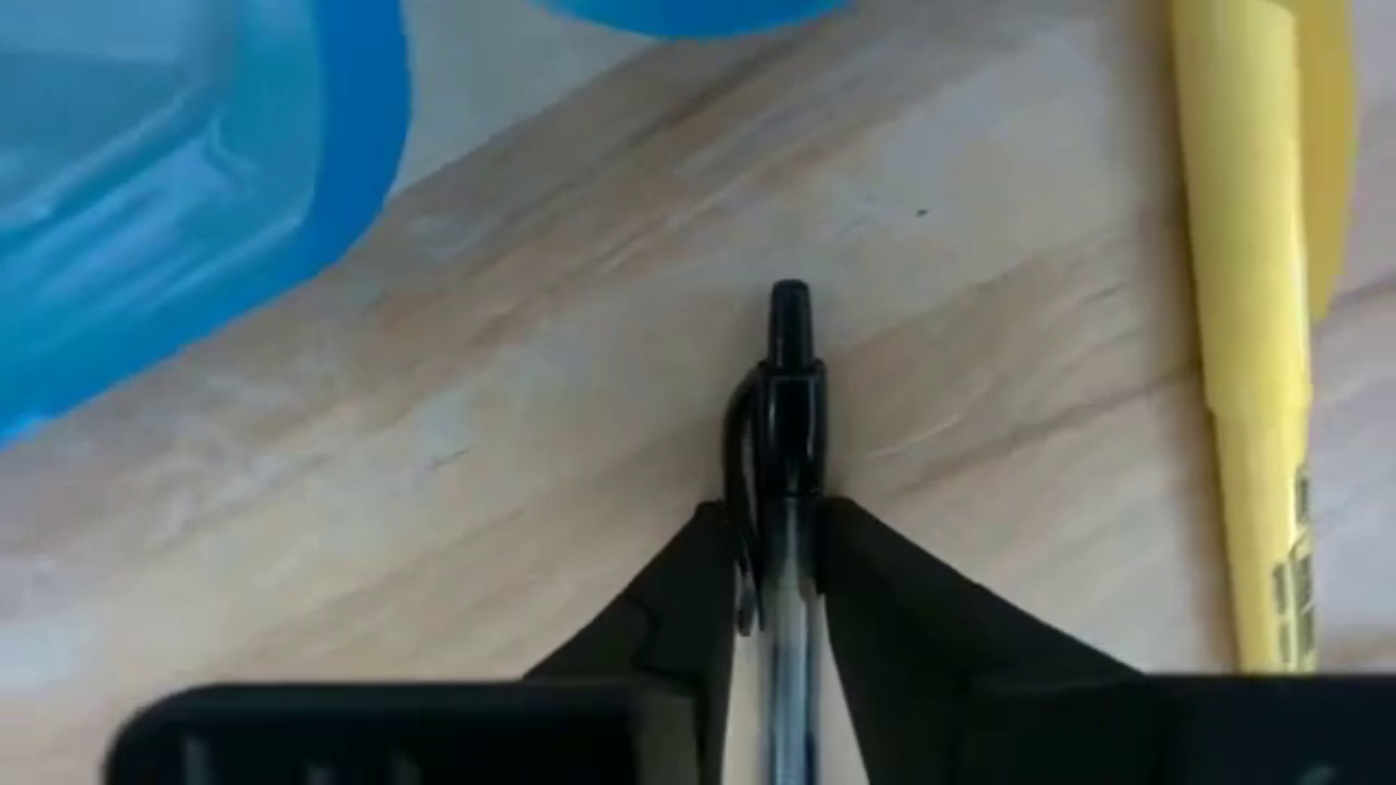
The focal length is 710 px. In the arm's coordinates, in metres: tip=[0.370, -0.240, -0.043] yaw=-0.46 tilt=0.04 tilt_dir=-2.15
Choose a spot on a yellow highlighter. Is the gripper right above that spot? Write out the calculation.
Yellow highlighter: pixel (1261, 53)
Going straight down, the gripper lands at: (769, 523)
Gap right in the picture ≈ 0.049 m
Gap up in the picture ≈ 0.065 m
Picture right, in the arm's axes = (cos(yaw), sin(yaw)) = (cos(-0.46), sin(-0.46)) = (0.896, -0.444)
Picture up, in the arm's axes = (-sin(yaw), cos(yaw)) = (0.444, 0.896)
Move = gap right × picture right + gap up × picture up = 0.049 × (0.896, -0.444) + 0.065 × (0.444, 0.896) = (0.073, 0.036) m
Goal = tip + move = (0.370, -0.240) + (0.073, 0.036) = (0.443, -0.204) m
Distance to move = √(0.073² + 0.036²) = 0.081 m
Lined up (within 0.02 m)? 0.081 ≥ 0.02, so no
